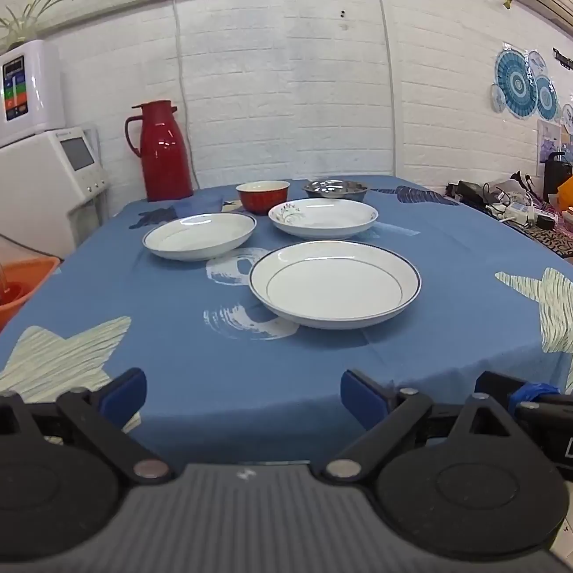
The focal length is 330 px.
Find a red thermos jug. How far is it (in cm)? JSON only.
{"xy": [163, 151], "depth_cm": 81.5}
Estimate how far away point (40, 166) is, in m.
0.667
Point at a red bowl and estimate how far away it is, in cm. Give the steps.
Pixel: (263, 196)
Opposite edges: (239, 198), (287, 198)
Size in pixels = 287 − 239 = 48 px
Actual size ≈ 9.1 cm
Distance from the camera = focal length × actual size ÷ size in pixels = 330 × 9.1 ÷ 48 = 62.6 cm
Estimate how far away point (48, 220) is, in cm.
73.9
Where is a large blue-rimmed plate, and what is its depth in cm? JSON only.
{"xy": [335, 285], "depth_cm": 34.9}
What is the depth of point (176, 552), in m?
0.038
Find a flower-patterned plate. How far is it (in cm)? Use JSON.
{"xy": [323, 217], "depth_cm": 56.6}
